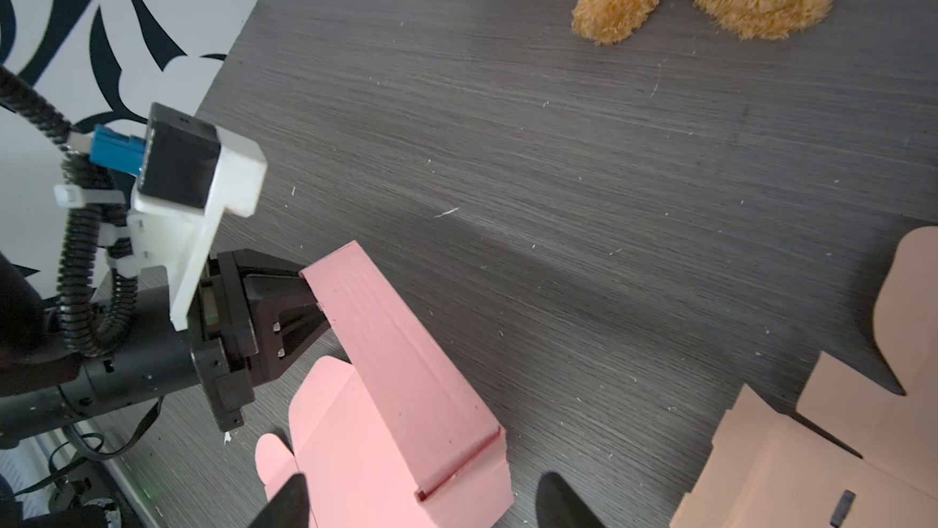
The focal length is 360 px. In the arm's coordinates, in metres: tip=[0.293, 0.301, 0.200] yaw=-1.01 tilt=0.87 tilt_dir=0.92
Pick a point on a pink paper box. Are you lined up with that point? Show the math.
Pink paper box: at (397, 433)
Where the gripper would land if it went straight down: (470, 468)
Gap right in the picture ≈ -0.027 m
Gap up in the picture ≈ 0.012 m
Picture right, in the arm's axes = (cos(yaw), sin(yaw)) = (cos(-1.01), sin(-1.01)) = (0.532, -0.847)
Picture up, in the arm's axes = (-sin(yaw), cos(yaw)) = (0.847, 0.532)
Move = gap right × picture right + gap up × picture up = -0.027 × (0.532, -0.847) + 0.012 × (0.847, 0.532) = (-0.004, 0.029) m
New position = tip + move = (0.293, 0.301) + (-0.004, 0.029) = (0.289, 0.330) m
Length of the move = √((-0.004)² + 0.029²) = 0.029 m
Lined up (within 0.02 m)? 0.029 ≥ 0.02, so no
